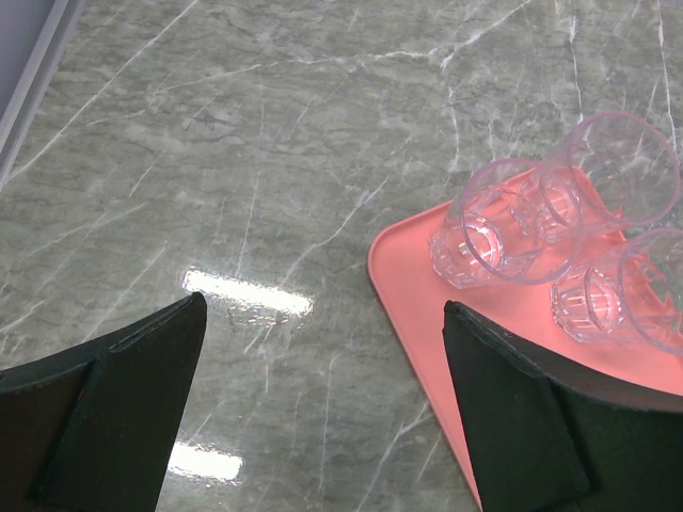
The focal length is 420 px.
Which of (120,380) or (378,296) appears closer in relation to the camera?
(120,380)

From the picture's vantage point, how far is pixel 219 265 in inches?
12.87

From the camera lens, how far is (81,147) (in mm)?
333

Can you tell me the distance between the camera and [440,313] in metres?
0.34

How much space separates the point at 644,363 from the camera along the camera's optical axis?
0.35 metres

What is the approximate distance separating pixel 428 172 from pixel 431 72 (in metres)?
0.10

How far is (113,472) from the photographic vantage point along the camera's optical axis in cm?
9.1

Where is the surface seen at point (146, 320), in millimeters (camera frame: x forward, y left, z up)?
(117, 55, -17)

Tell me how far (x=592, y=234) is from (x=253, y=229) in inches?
11.60

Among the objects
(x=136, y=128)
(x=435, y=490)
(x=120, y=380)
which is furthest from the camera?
(x=136, y=128)

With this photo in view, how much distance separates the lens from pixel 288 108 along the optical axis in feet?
1.19

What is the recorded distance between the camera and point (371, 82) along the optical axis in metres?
0.38

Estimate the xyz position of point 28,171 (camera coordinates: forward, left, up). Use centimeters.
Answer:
(32.4, 24.5, 6.9)

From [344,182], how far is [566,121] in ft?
0.74

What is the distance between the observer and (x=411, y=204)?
357 mm

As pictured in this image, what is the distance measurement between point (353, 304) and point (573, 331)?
187 millimetres

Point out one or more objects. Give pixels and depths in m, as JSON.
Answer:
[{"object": "tray", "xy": [427, 320], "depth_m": 0.335}]

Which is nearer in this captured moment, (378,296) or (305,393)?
(305,393)
